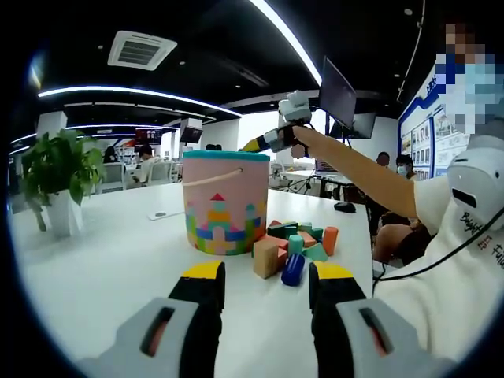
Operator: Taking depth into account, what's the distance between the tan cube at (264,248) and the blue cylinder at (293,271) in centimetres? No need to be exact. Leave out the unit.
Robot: 6
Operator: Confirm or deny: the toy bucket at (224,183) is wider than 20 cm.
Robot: nope
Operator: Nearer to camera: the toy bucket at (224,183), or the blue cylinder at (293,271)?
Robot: blue cylinder
